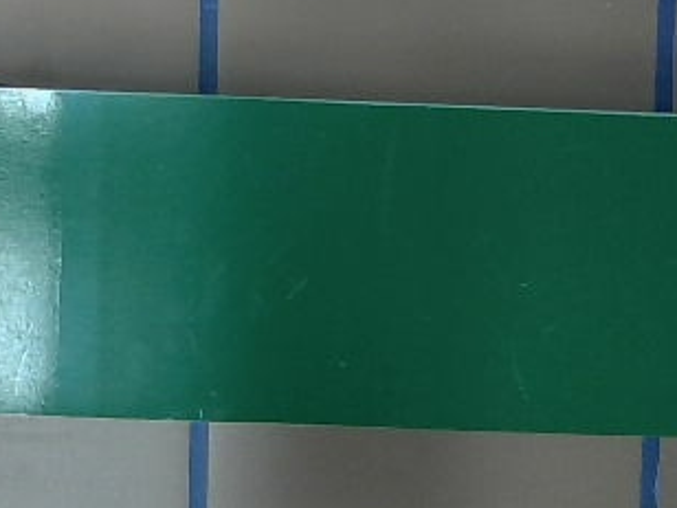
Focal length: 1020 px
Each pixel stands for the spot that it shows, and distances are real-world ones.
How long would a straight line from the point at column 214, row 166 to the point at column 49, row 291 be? Around 94 millimeters
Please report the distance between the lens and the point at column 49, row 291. Around 457 millimeters
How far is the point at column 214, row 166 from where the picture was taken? Around 457 millimeters
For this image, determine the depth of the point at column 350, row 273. Around 468 millimeters
